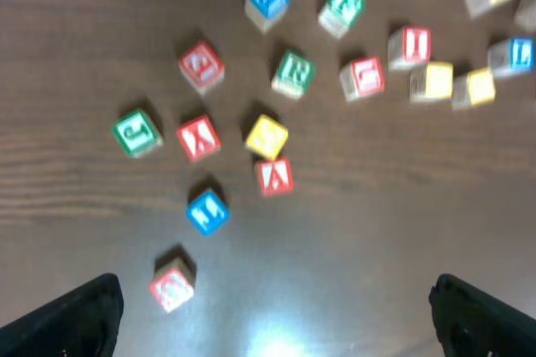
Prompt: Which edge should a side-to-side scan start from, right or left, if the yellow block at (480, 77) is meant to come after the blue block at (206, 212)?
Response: left

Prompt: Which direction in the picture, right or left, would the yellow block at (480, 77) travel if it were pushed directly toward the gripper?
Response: left

